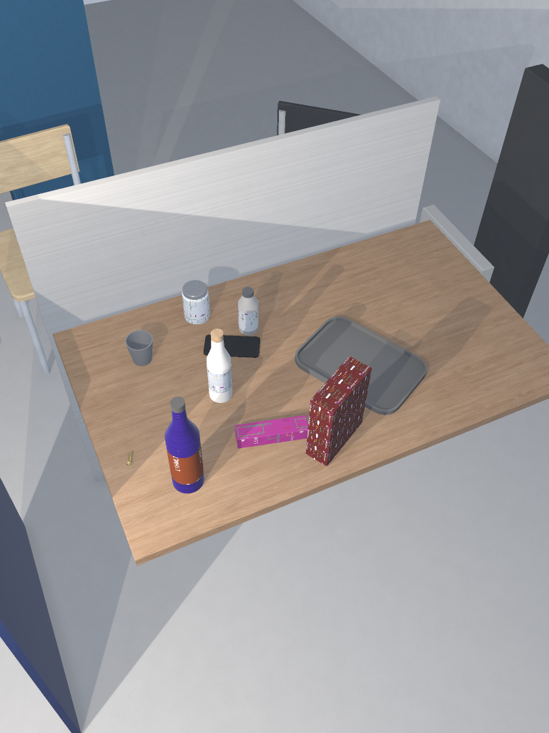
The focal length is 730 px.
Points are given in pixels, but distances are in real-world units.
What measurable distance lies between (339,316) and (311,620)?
1053 millimetres

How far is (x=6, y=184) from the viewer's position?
9.341 ft

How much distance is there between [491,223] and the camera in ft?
10.074

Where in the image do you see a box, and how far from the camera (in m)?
(337, 410), 1.614 m

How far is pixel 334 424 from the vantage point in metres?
1.649

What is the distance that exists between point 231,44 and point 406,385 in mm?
3892

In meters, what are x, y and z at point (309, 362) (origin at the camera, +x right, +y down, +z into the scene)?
(0.094, -0.011, 1.973)

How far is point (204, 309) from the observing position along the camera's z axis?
2021 millimetres

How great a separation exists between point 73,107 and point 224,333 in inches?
64.78

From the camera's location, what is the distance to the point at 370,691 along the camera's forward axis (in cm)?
229.5

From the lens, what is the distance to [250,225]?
2.181 metres

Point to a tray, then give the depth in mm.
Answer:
(369, 349), 2006 mm

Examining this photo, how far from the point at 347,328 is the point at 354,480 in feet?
3.018

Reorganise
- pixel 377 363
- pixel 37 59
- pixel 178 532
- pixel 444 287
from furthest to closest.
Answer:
pixel 37 59
pixel 444 287
pixel 377 363
pixel 178 532

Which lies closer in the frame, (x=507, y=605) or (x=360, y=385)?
(x=360, y=385)

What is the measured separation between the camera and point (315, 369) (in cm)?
195.8

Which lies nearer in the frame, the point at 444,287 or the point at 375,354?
the point at 375,354

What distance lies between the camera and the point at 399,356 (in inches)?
78.46

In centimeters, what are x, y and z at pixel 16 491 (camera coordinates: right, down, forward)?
(-96.7, 46.8, 273.9)
